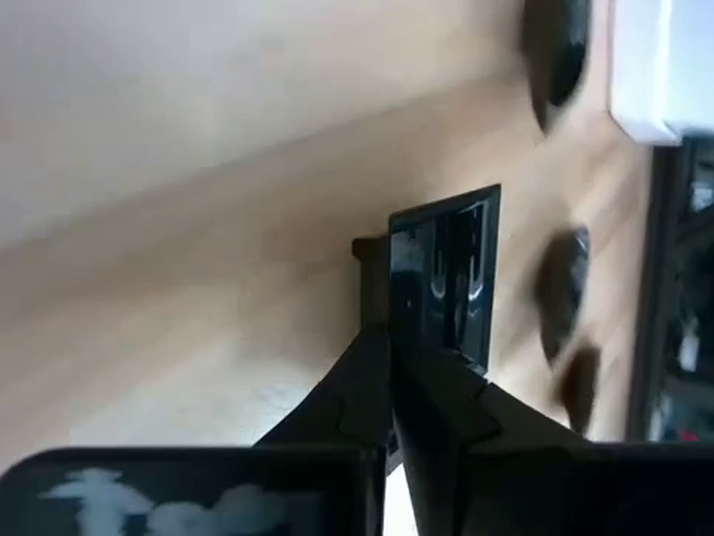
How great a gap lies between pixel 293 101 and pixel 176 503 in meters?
0.08

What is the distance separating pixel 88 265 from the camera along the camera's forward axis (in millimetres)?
76

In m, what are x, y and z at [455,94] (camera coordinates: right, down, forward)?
(0.030, -0.052, 0.145)

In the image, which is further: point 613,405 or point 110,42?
point 613,405

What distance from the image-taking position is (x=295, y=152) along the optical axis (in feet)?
0.34

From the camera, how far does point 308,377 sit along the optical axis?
0.12 metres

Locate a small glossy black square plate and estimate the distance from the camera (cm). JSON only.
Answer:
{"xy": [446, 280], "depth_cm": 14.3}

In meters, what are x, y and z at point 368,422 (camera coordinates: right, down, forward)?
(0.001, 0.020, 0.064)

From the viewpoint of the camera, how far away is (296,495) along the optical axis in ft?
0.11

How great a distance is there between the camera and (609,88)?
0.25 m

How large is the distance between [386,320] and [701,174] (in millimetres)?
362

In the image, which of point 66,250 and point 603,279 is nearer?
point 66,250

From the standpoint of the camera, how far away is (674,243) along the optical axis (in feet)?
1.22

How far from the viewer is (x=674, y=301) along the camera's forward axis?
393 millimetres

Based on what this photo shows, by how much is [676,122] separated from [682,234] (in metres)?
0.15

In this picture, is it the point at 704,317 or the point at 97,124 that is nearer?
the point at 97,124

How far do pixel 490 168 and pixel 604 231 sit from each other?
15.9cm

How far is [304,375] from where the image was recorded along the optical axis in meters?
0.12
